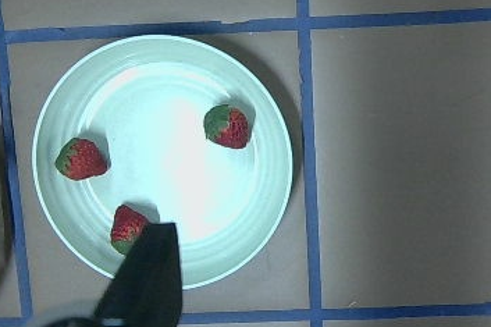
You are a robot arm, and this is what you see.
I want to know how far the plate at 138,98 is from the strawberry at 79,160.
6.3 cm
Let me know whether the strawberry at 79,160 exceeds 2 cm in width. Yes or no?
yes
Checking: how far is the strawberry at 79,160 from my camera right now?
49.2 cm
